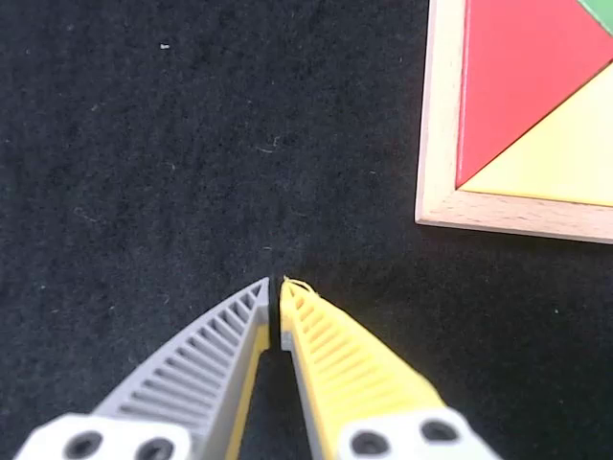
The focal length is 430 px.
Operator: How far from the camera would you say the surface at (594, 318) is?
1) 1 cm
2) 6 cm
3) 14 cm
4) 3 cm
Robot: 3
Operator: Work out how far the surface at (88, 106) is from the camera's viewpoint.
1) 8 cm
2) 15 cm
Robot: 2
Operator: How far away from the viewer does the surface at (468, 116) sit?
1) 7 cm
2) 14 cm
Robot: 2
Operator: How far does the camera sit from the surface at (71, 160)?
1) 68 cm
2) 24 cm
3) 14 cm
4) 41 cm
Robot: 3
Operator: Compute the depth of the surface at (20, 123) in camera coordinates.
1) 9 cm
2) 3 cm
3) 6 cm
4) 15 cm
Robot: 4
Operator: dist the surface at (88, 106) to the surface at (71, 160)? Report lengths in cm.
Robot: 2 cm
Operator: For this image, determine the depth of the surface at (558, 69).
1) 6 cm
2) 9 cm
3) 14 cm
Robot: 3
